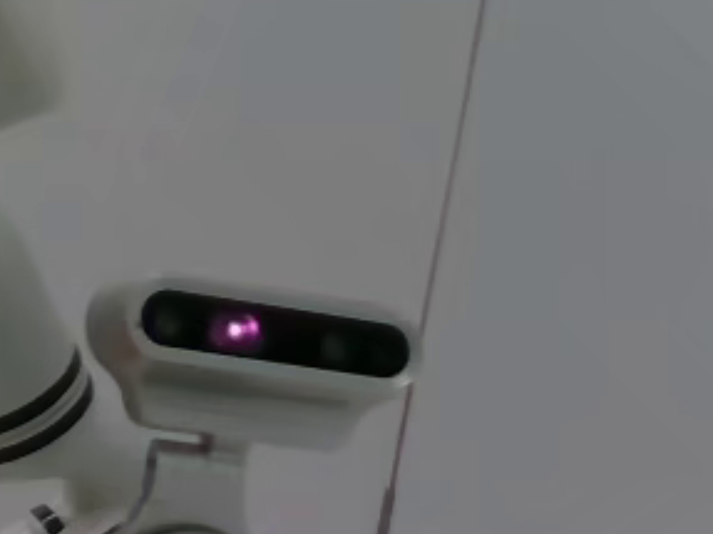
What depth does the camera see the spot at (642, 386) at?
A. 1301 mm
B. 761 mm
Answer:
B
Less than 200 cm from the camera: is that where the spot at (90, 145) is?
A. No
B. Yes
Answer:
B
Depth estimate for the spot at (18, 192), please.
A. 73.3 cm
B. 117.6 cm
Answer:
A
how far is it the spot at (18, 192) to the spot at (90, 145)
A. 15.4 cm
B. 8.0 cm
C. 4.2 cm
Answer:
C
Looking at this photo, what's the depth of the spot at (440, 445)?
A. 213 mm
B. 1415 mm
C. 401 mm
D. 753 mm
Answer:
D
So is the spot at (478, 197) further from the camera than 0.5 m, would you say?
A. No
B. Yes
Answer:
B
